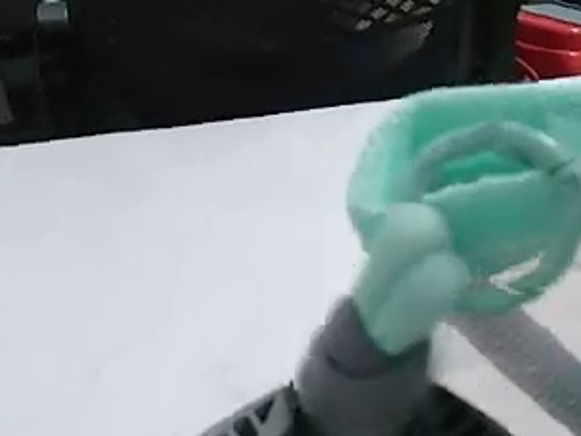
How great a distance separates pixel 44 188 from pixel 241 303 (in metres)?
0.152

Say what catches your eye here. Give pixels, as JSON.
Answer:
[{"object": "grey-sleeved pull cord", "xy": [354, 368]}]

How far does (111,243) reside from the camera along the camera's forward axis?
0.432m

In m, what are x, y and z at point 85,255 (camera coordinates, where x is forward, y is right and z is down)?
(0.426, -0.099, 0.018)

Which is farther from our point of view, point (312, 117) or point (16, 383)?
point (312, 117)

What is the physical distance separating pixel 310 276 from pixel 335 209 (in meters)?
0.050

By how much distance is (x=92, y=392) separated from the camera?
1.166 ft

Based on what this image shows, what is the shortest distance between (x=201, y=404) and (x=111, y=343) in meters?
0.057

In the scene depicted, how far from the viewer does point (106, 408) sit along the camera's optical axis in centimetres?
34.8

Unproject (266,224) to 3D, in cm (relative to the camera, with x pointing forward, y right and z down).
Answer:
(42.8, -1.2, 0.3)

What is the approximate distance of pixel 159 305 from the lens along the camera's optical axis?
39.3cm

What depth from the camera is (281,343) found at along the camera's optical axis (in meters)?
0.363

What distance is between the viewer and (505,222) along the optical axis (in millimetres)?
99

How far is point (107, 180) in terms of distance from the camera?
0.476 meters

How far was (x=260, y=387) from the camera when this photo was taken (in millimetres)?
346

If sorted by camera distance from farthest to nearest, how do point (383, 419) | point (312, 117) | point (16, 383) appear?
point (312, 117) > point (16, 383) > point (383, 419)

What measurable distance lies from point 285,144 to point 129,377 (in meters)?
0.176

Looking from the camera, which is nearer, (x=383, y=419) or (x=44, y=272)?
(x=383, y=419)
